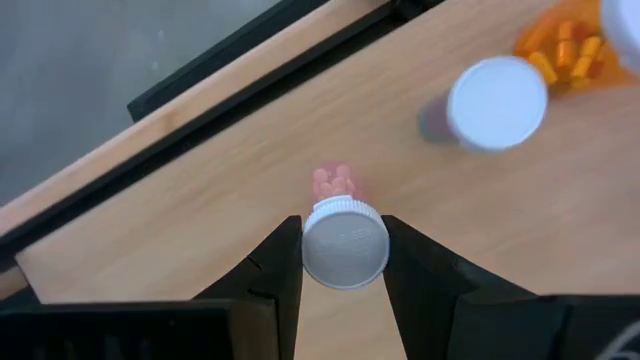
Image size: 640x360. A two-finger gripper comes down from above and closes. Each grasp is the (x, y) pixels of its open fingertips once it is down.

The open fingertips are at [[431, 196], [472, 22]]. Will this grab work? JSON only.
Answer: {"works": true}

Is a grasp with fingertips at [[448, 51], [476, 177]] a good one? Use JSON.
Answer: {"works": true}

